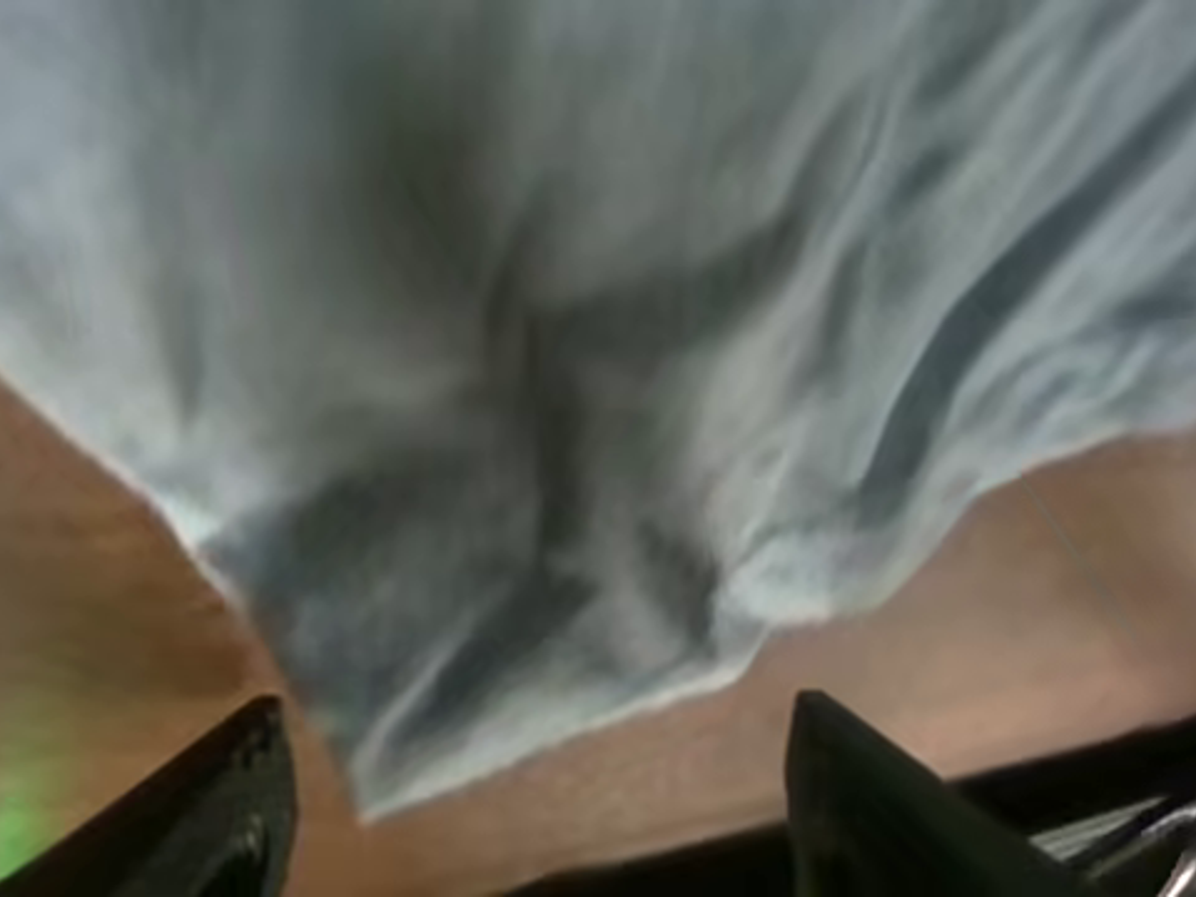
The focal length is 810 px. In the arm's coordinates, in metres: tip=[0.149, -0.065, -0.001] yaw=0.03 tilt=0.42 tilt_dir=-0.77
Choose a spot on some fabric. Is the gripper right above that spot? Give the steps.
Fabric: pixel (561, 310)
Going straight down, the gripper lands at: (506, 633)
Gap right in the image: about 0.006 m
Gap up in the image: about 0.049 m
Image right, in the arm's axes = (cos(yaw), sin(yaw)) = (cos(0.03), sin(0.03)) = (1.000, 0.030)
Image up, in the arm's axes = (-sin(yaw), cos(yaw)) = (-0.030, 1.000)
Move = gap right * image right + gap up * image up = 0.006 * (1.000, 0.030) + 0.049 * (-0.030, 1.000) = (0.005, 0.049) m
Goal = tip + move = (0.149, -0.065) + (0.005, 0.049) = (0.154, -0.016) m
Length of the move = sqrt(0.005^2 + 0.049^2) = 0.049 m
Lined up (within 0.02 m)? 0.049 >= 0.02, so no
